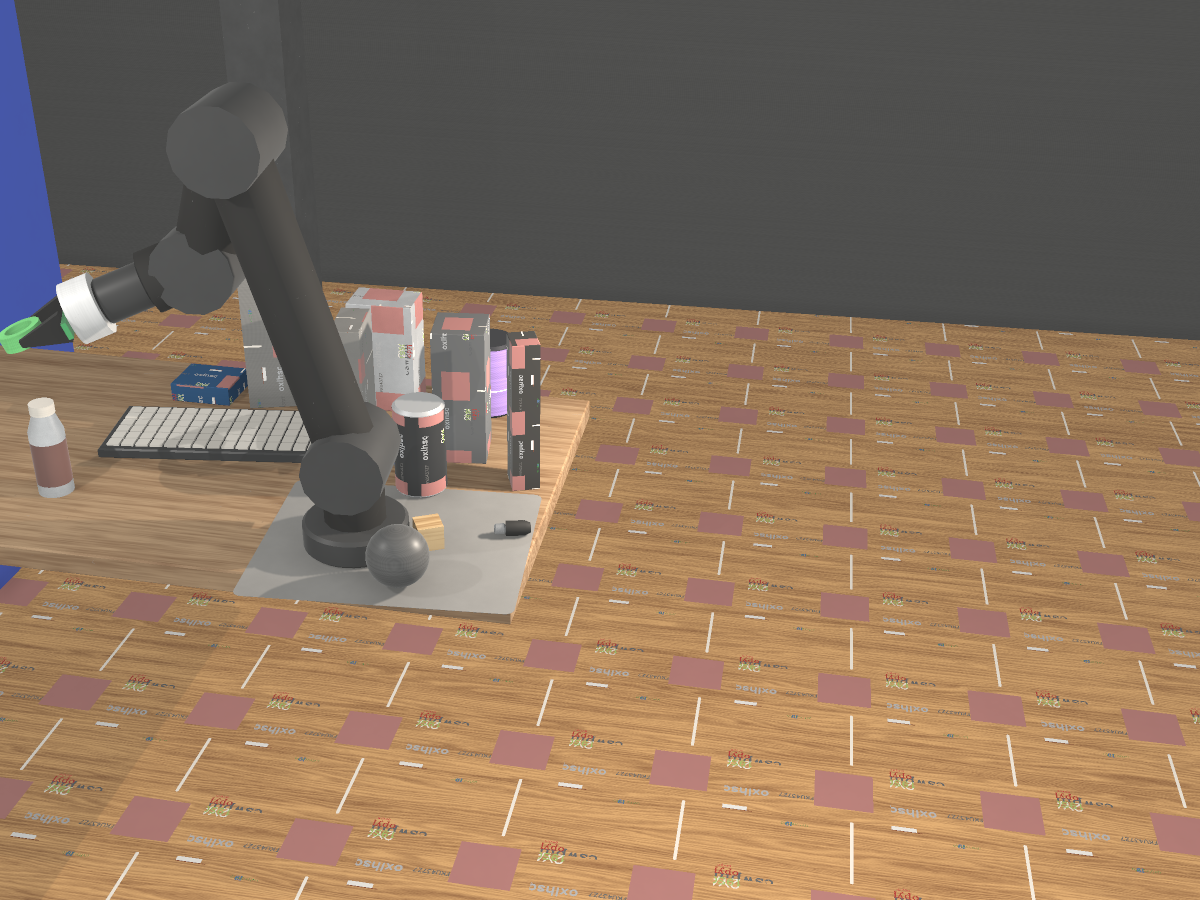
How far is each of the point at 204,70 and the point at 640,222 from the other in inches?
59.13

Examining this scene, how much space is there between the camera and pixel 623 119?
4.335m

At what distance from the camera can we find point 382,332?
188.6 cm

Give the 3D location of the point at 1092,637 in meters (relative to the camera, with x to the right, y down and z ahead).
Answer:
(1.075, 0.409, 2.967)

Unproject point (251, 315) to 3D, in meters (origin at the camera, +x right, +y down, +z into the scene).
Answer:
(-0.481, -0.186, 1.874)

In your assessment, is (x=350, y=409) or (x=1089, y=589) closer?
(x=350, y=409)

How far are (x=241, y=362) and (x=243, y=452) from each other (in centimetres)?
241.5

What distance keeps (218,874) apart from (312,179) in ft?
4.487

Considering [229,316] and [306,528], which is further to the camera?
[229,316]

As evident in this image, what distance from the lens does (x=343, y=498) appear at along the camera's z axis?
5.070 ft

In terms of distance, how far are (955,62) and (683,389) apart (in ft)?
4.290

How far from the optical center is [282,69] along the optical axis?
2.585 m

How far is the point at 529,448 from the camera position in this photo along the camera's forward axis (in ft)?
5.659

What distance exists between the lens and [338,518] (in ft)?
5.179

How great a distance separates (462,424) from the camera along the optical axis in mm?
1785

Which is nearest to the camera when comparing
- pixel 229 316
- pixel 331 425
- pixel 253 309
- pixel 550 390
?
pixel 331 425

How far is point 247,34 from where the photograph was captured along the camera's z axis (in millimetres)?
2565

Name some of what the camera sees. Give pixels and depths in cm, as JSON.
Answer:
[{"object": "bottle", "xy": [49, 450], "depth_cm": 167.5}, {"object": "keyboard", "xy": [208, 435], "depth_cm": 182.8}]
